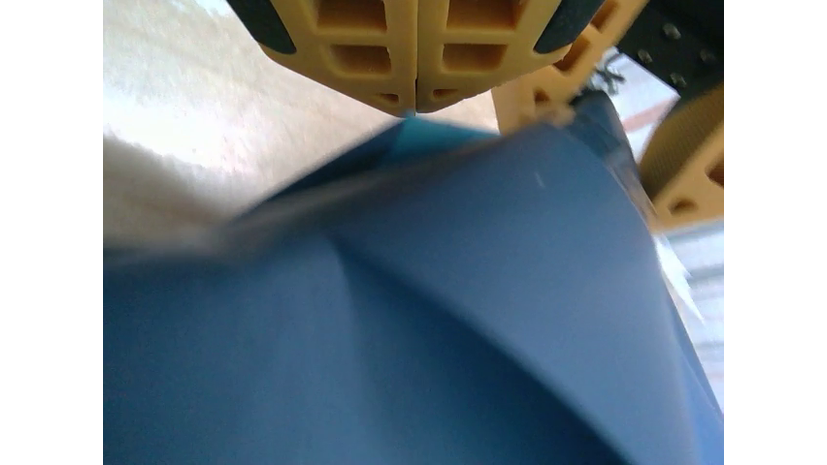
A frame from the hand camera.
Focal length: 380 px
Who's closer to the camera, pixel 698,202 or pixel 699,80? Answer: pixel 698,202
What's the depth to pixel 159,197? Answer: 89 mm
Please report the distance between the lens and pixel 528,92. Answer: 102 mm
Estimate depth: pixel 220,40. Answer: 115 mm
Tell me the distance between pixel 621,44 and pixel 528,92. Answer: 74 mm
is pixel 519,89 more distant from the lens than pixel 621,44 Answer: no
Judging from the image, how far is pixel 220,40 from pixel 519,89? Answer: 91 mm
